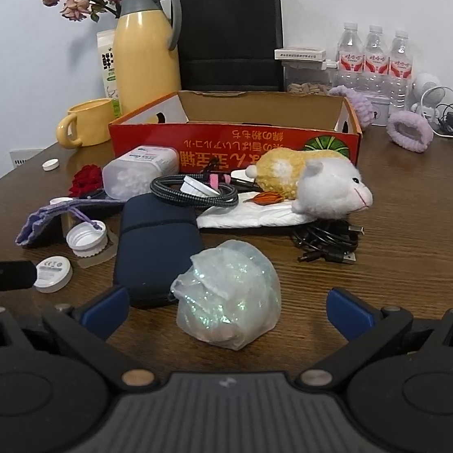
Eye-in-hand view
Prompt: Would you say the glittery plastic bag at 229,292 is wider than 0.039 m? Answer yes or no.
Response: yes

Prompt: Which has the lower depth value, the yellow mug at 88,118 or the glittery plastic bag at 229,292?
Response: glittery plastic bag

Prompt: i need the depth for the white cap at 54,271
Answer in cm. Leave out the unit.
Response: 23.4

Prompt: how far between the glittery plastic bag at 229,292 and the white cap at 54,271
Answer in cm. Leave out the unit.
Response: 17.2

